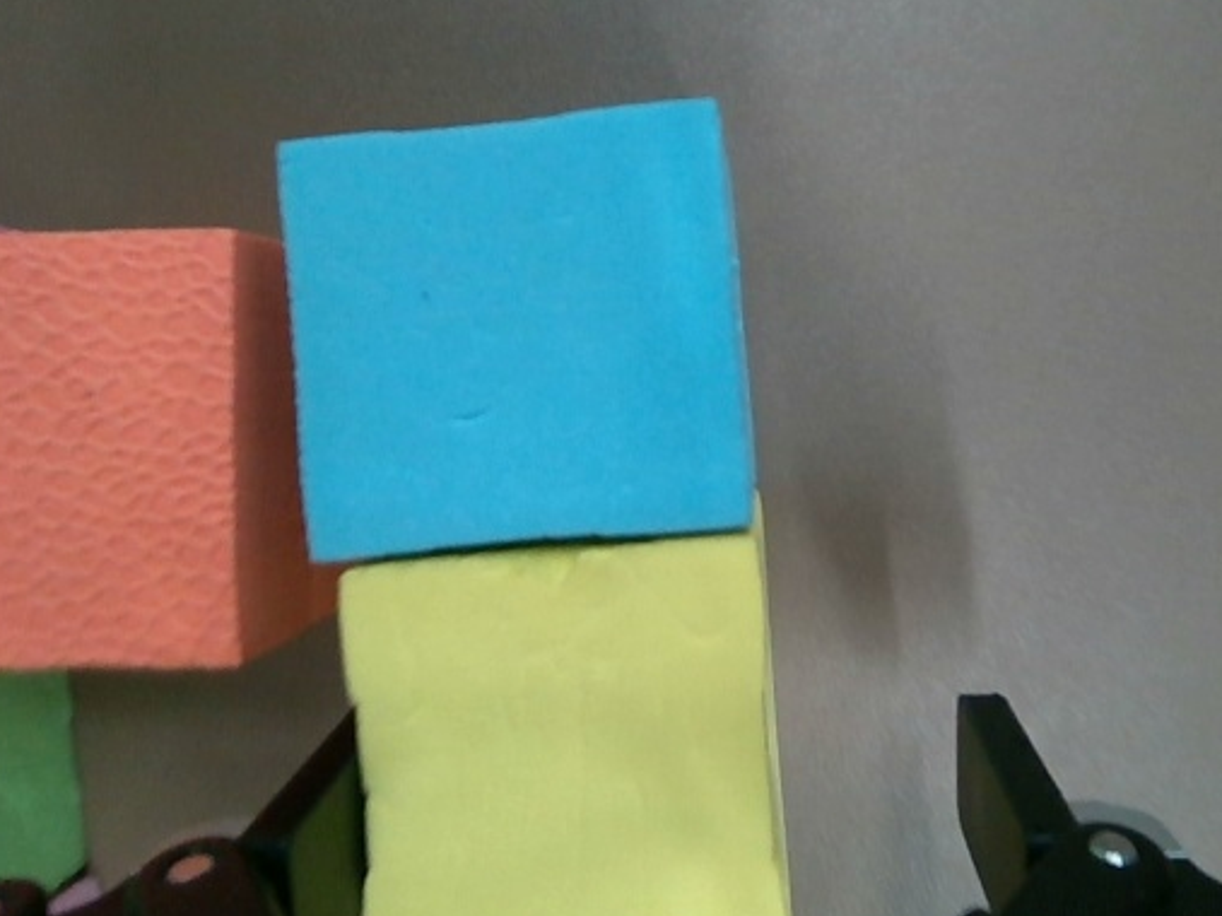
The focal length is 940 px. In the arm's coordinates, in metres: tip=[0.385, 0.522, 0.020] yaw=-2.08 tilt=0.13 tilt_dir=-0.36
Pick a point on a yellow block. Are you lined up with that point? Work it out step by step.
Yellow block: at (560, 758)
Going straight down, the gripper lands at: (684, 712)
Offset right in the picture ≈ -0.014 m
Offset up in the picture ≈ 0.007 m, after correcting for the viewing angle (in raw pixels, the point is below the landing spot)
Picture right, in the arm's axes = (cos(yaw), sin(yaw)) = (cos(-2.08), sin(-2.08)) = (-0.487, -0.873)
Picture up, in the arm's axes = (-sin(yaw), cos(yaw)) = (0.873, -0.487)
Move = offset right × picture right + offset up × picture up = -0.014 × (-0.487, -0.873) + 0.007 × (0.873, -0.487) = (0.013, 0.009) m
New position = tip + move = (0.385, 0.522) + (0.013, 0.009) = (0.398, 0.531) m
Distance to move = √(0.013² + 0.009²) = 0.016 m
Lined up (within 0.02 m)? 0.016 < 0.02, so yes
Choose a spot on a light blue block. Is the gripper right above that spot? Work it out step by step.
Light blue block: at (519, 333)
Going straight down, the gripper lands at: (684, 712)
Offset right in the picture ≈ -0.019 m
Offset up in the picture ≈ 0.065 m
Picture right, in the arm's axes = (cos(yaw), sin(yaw)) = (cos(-2.08), sin(-2.08)) = (-0.487, -0.873)
Picture up, in the arm's axes = (-sin(yaw), cos(yaw)) = (0.873, -0.487)
Move = offset right × picture right + offset up × picture up = -0.019 × (-0.487, -0.873) + 0.065 × (0.873, -0.487) = (0.066, -0.015) m
New position = tip + move = (0.385, 0.522) + (0.066, -0.015) = (0.451, 0.507) m
Distance to move = √(0.066² + (-0.015)²) = 0.068 m
Lined up (within 0.02 m)? 0.068 ≥ 0.02, so no
